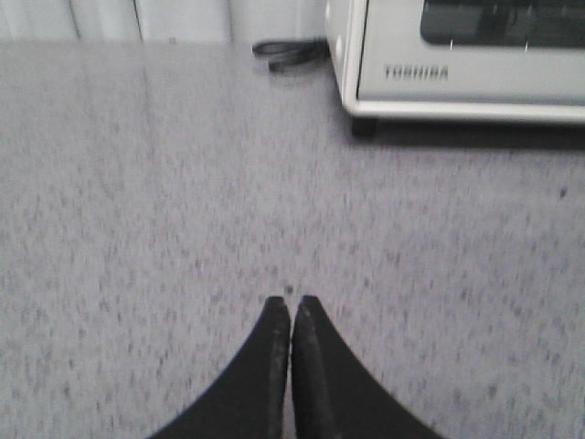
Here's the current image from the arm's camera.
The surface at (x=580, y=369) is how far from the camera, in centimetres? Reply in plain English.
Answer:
Along the camera's viewing axis, the surface at (x=580, y=369) is 16.7 centimetres out.
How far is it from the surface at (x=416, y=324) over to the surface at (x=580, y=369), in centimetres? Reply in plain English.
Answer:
As the crow flies, the surface at (x=416, y=324) to the surface at (x=580, y=369) is 5.9 centimetres.
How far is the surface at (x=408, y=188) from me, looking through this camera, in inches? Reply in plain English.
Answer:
The z-distance from the camera to the surface at (x=408, y=188) is 10.8 inches.
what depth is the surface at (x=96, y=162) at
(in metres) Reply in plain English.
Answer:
From where the picture was taken, the surface at (x=96, y=162) is about 0.298 metres away.
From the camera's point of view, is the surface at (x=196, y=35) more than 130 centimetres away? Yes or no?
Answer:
No.
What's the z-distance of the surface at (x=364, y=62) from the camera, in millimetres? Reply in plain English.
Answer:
In this image, the depth of the surface at (x=364, y=62) is roughly 286 millimetres.
